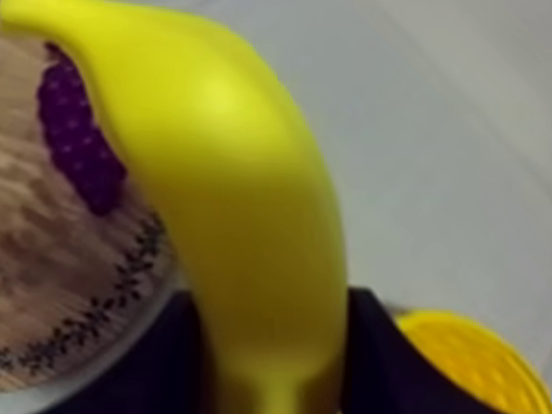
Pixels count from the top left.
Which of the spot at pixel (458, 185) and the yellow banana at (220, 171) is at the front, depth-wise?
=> yellow banana at (220, 171)
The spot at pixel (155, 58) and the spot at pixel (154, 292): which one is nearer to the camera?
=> spot at pixel (155, 58)
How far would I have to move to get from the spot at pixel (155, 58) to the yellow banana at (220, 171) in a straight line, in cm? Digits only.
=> 2.3
